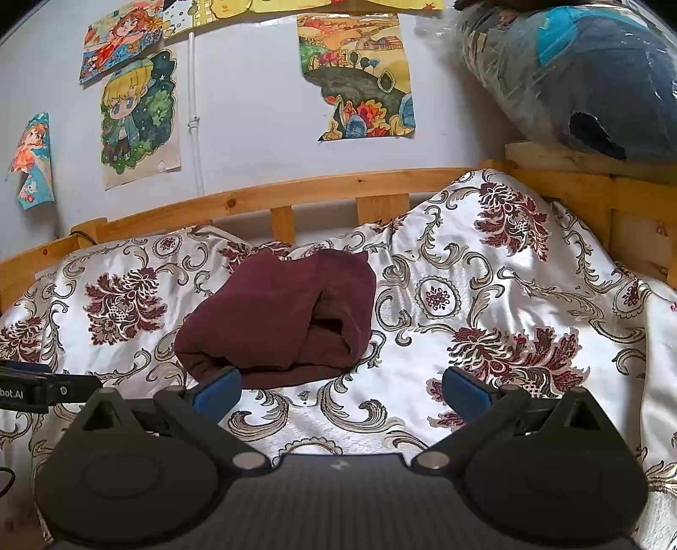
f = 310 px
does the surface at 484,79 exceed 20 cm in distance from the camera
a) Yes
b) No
a
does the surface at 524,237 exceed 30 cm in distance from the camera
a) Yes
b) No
a
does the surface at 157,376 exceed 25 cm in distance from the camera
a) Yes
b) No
a
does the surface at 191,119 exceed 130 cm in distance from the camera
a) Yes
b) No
b
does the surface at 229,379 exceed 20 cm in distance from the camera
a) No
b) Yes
a
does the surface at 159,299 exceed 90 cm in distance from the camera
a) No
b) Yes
a
